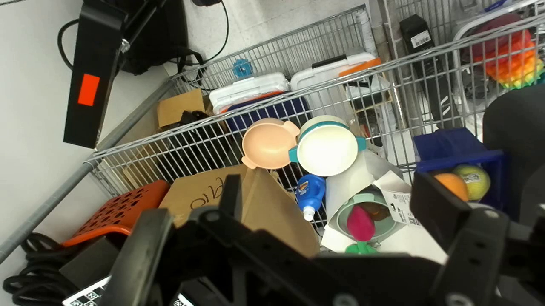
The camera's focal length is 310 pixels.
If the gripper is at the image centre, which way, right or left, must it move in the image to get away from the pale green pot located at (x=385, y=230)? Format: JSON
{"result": "left"}
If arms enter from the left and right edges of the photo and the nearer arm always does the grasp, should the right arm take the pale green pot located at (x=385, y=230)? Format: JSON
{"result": "yes"}
